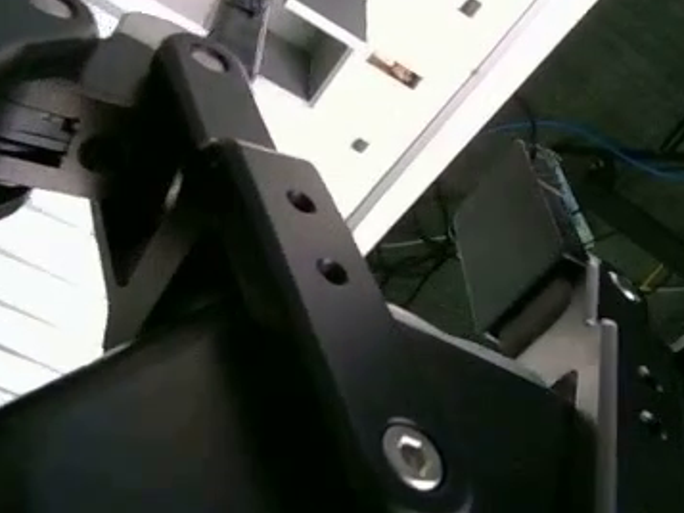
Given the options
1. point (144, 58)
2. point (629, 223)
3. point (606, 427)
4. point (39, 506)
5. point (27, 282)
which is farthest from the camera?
point (629, 223)

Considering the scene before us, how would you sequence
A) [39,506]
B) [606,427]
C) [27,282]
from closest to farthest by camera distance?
[39,506] < [606,427] < [27,282]

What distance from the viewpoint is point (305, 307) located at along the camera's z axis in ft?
0.255

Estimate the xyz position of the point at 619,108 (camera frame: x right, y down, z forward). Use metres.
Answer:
(0.447, -0.239, 1.236)

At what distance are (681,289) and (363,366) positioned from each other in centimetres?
156.9

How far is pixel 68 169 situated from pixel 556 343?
0.082 metres

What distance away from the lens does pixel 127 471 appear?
0.063m

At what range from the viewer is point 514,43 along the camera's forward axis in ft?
1.050

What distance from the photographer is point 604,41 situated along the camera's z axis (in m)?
1.158

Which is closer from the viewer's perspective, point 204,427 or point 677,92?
point 204,427

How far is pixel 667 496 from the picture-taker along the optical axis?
8.7 cm

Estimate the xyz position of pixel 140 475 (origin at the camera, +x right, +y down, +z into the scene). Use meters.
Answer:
(-0.017, 0.019, 0.064)

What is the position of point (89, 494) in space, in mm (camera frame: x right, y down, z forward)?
(-20, 19, 60)

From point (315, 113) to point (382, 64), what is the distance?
0.038m

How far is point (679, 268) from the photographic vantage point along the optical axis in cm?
142.8

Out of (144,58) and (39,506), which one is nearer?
(39,506)

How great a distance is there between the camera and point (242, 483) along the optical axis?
0.068 metres

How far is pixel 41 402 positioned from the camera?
0.213 feet

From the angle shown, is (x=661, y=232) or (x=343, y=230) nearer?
(x=343, y=230)

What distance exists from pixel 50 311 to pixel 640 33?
1010 millimetres

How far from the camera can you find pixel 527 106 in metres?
1.226

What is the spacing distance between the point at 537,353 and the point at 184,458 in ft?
0.265

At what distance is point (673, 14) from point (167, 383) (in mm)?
1228
